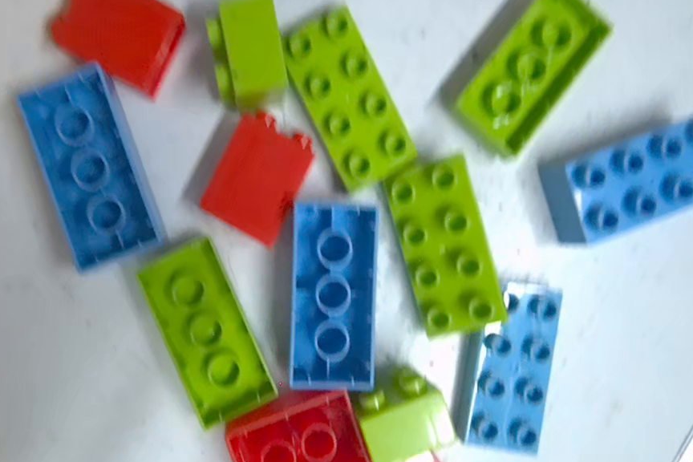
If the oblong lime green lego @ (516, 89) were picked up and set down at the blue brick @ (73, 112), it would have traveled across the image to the left.
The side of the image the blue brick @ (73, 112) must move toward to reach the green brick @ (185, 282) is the right.
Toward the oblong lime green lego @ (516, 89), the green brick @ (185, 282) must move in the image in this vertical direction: up.
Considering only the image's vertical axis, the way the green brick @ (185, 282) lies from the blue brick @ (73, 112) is down.
